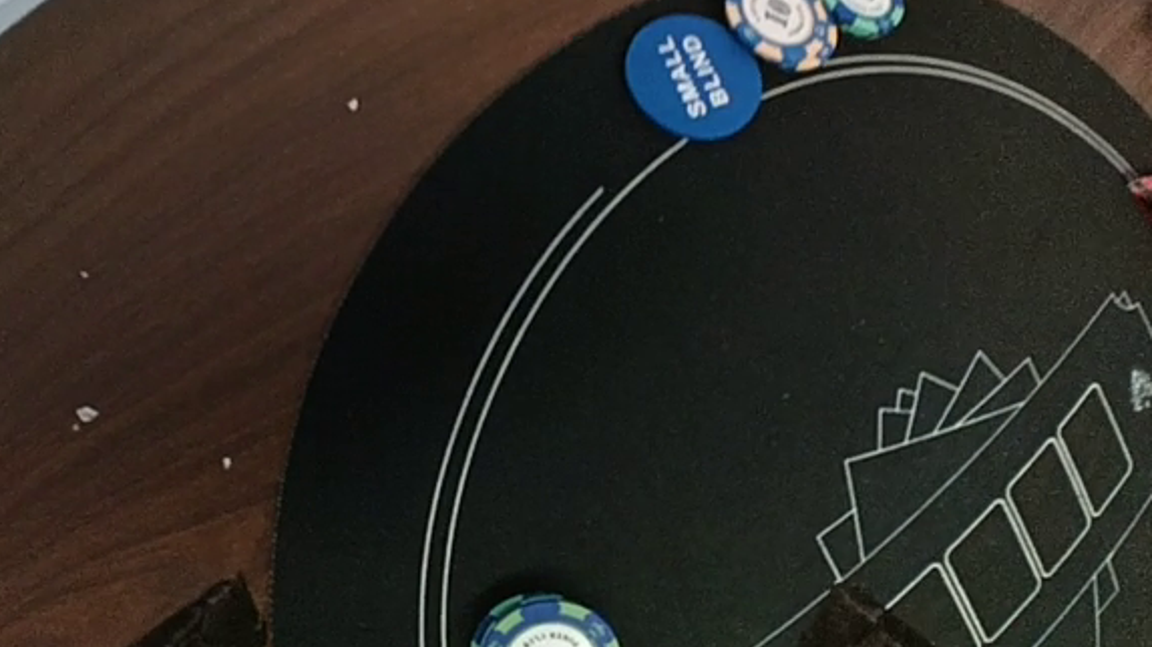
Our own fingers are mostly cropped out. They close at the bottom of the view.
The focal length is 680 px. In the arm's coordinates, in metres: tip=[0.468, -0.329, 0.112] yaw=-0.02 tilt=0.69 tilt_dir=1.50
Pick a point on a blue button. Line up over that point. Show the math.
Blue button: pixel (694, 79)
Spot straight below the gripper: (518, 551)
Offset right in the picture ≈ 0.058 m
Offset up in the picture ≈ 0.150 m
Picture right, in the arm's axes = (cos(yaw), sin(yaw)) = (cos(-0.02), sin(-0.02)) = (1.000, -0.020)
Picture up, in the arm's axes = (-sin(yaw), cos(yaw)) = (0.020, 1.000)
Move = offset right * picture right + offset up * picture up = 0.058 * (1.000, -0.020) + 0.150 * (0.020, 1.000) = (0.061, 0.149) m
Goal = tip + move = (0.468, -0.329) + (0.061, 0.149) = (0.529, -0.180) m
Length of the move = sqrt(0.061^2 + 0.149^2) = 0.161 m
Lined up to begin with (within 0.02 m)? 0.161 >= 0.02, so no
